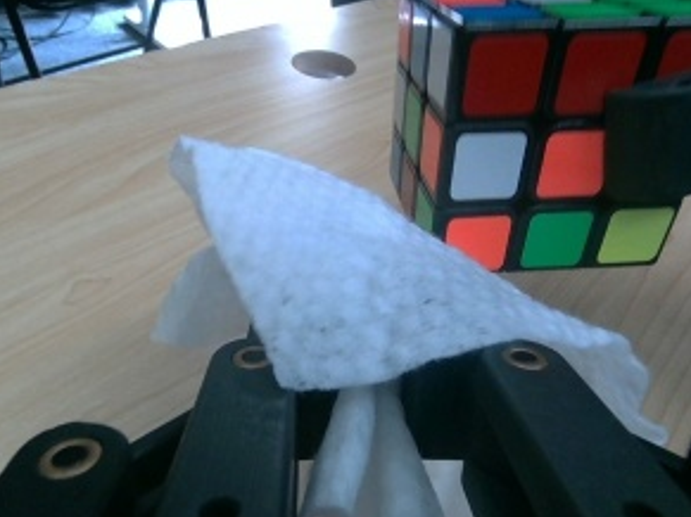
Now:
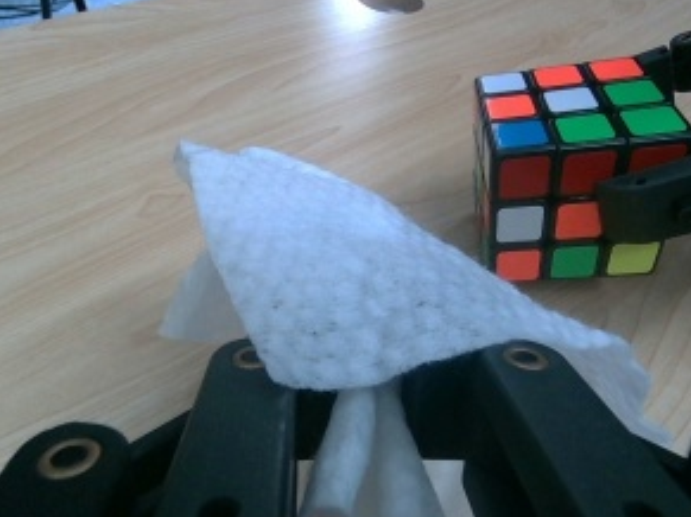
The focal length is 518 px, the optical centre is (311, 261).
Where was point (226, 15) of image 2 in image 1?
[162, 85]
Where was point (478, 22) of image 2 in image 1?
hidden
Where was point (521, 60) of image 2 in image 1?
hidden
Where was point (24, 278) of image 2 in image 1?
out of view
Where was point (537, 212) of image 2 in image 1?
moved
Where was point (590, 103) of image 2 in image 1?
moved
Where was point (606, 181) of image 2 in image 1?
moved
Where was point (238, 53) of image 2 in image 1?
[172, 124]
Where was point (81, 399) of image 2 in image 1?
out of view
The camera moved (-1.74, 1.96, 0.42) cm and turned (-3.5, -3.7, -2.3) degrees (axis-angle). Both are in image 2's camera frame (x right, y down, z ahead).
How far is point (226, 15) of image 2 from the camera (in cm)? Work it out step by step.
In image 1: (162, 85)
Lens distortion: small
Without the rotation = (162, 85) rotated by (3.5, 3.7, 2.3) degrees = (202, 47)
Disparity in y = 47 - 15 = 32 px
Pixels from centre = 47 - 261 = -214 px
Depth = (focal length * move down - pixels from centre * move ahead) / disparity = (518 * 1.96 - (-214) * 0.42) / 32 = (1015.28 - (-89.88)) / 32 = 1105.16 / 32 = 34.5 cm
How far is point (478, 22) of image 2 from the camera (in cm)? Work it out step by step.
In image 1: hidden, so can't triangulate
Depth by eye: about 36.6 cm
